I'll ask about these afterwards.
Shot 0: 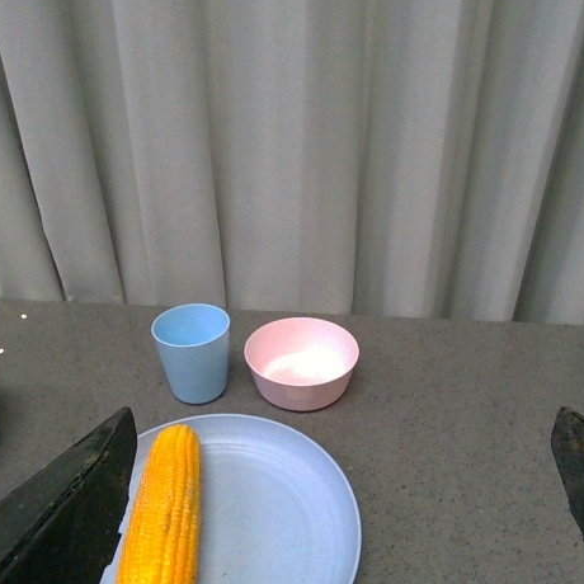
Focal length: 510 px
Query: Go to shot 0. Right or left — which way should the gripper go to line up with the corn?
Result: left
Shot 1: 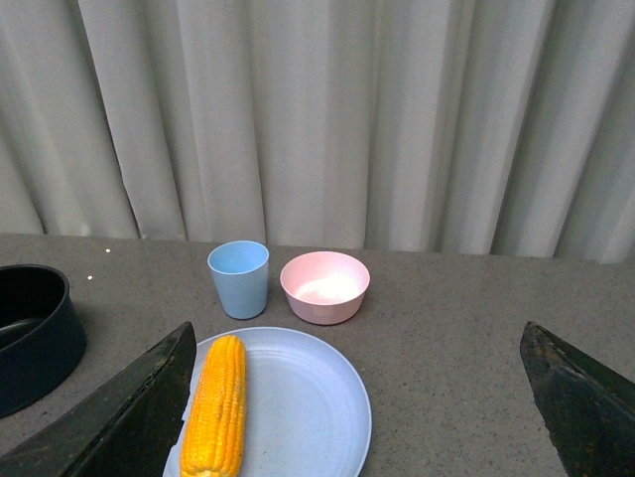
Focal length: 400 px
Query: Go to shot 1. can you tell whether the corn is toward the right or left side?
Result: left
